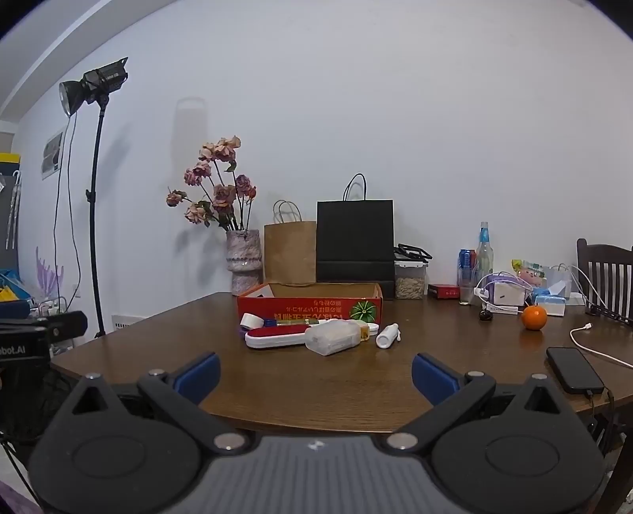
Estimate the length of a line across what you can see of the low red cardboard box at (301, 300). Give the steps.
Physical size ≈ 32.9 cm
Edge pixels: (237, 298), (381, 303)
Apparent size = sqrt((381 - 237)^2 + (303 - 298)^2) = 144 px
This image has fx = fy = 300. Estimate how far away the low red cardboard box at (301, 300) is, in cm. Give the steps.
Depth = focal length * physical size / apparent size = 300 * 32.9 / 144 = 68.5 cm
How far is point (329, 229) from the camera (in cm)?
97.0
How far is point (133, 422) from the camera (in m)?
0.05
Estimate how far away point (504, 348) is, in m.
0.47
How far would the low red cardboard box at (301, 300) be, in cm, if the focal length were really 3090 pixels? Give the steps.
Depth = focal length * physical size / apparent size = 3090 * 32.9 / 144 = 706.0 cm
